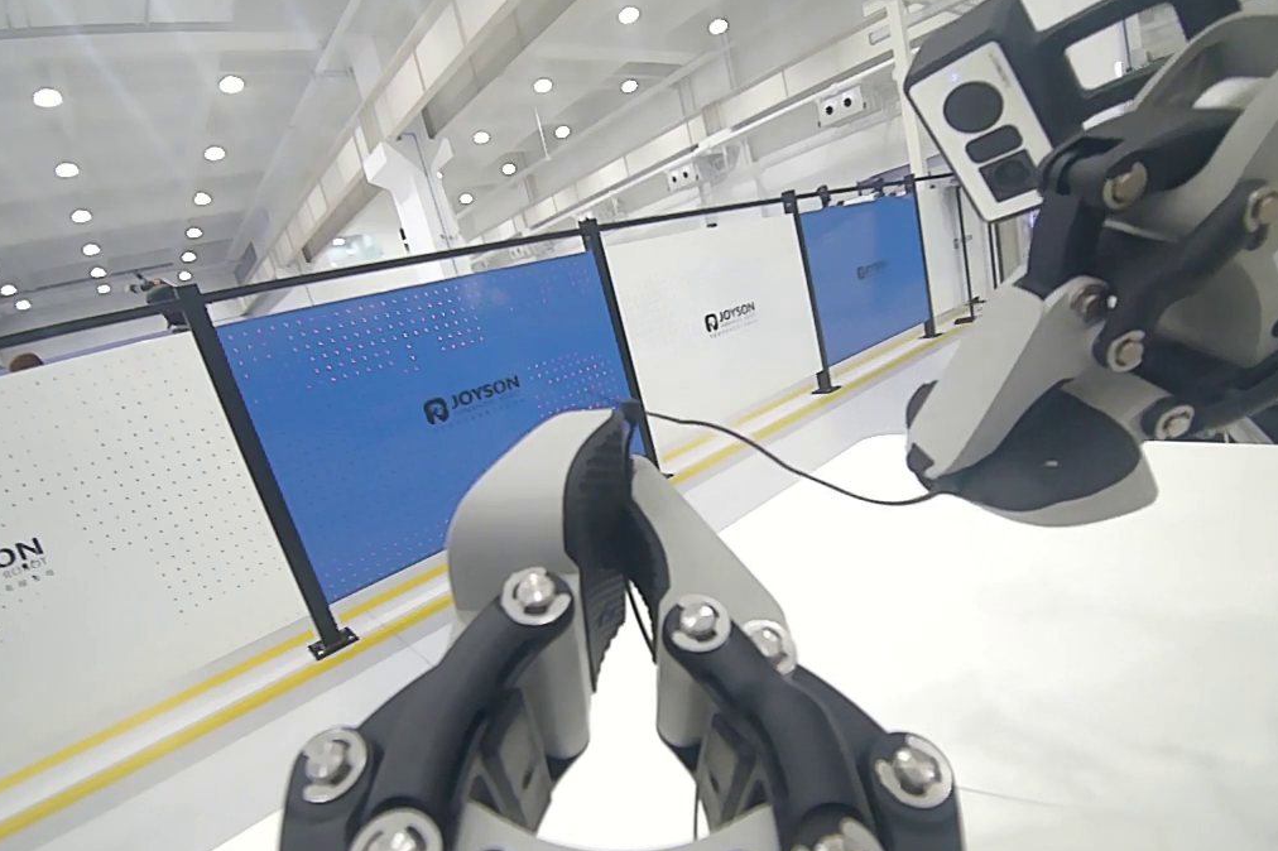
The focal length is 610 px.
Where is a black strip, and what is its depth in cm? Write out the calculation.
Location: (214, 355)
Edges: (175, 292), (337, 650)
Span in the image = √((337 - 175)² + (650 - 292)²) = 393 px
True span ≈ 114.9 cm
Distance = focal length · true span / span in the image = 610 · 114.9 / 393 = 178.3 cm
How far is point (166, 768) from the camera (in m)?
1.55
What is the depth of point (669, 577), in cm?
10.0
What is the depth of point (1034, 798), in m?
0.25
